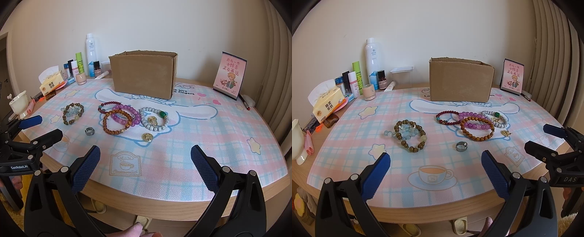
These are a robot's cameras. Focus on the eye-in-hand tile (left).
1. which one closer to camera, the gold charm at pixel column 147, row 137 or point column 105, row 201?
Point column 105, row 201.
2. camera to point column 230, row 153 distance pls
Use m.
0.150 m.
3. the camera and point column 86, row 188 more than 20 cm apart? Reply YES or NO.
NO.
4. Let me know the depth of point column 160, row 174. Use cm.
13.8 cm.
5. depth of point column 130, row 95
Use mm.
326 mm.
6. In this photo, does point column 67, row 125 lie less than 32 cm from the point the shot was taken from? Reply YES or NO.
YES.
